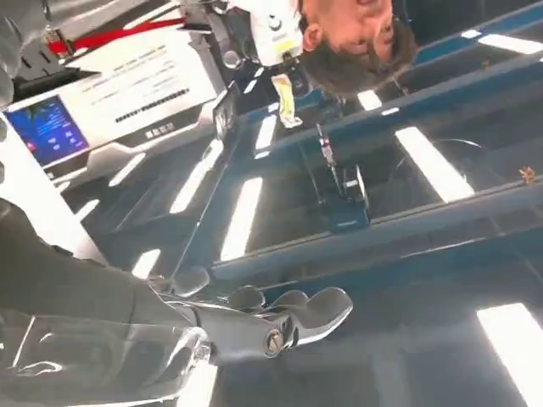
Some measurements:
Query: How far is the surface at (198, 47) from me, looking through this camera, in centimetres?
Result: 682.1cm or so.
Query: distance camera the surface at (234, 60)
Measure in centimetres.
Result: Roughly 209.5cm.
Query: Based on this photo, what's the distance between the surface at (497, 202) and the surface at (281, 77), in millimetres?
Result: It comes to 1478mm.
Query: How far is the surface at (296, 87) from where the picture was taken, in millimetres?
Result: 2132mm.
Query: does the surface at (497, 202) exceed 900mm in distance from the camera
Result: Yes.
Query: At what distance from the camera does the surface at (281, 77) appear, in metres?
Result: Looks like 1.957m.
